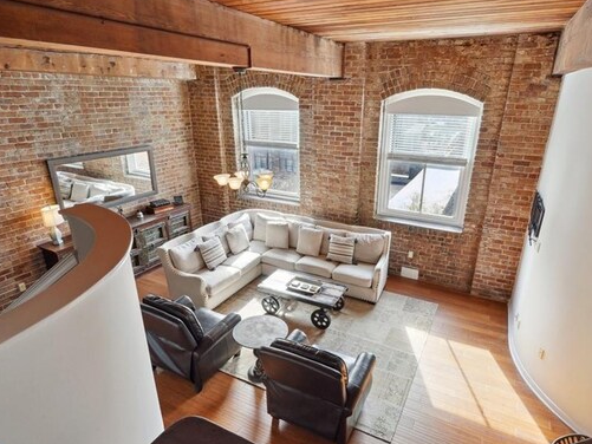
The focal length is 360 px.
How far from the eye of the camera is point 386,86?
4.90m

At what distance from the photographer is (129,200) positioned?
221 inches

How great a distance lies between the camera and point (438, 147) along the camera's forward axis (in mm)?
4917

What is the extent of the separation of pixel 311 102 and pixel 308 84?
25 centimetres

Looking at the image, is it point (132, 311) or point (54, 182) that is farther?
point (54, 182)

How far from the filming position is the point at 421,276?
17.5 feet

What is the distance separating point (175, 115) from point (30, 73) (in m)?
2.18

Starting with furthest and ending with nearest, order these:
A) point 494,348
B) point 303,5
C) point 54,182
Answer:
point 54,182 > point 494,348 > point 303,5

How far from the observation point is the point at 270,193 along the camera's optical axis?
6.52m

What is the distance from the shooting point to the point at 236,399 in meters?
3.35

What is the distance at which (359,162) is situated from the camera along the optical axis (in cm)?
532

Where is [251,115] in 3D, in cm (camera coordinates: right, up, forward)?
(-75, 182, 620)

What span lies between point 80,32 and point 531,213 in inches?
185

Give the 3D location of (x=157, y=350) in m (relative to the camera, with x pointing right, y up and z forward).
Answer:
(-1.36, -1.28, 3.55)

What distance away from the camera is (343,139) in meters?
5.33

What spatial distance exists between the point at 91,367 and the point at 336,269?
12.6ft

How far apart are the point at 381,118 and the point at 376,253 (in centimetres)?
193

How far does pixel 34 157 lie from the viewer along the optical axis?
4457mm

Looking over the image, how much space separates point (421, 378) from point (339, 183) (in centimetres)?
305

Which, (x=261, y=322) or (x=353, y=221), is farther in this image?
(x=353, y=221)

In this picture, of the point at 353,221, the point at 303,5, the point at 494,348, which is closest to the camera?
the point at 303,5

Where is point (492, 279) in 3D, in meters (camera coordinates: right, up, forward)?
(2.74, -0.80, 4.80)

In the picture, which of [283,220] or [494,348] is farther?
[283,220]
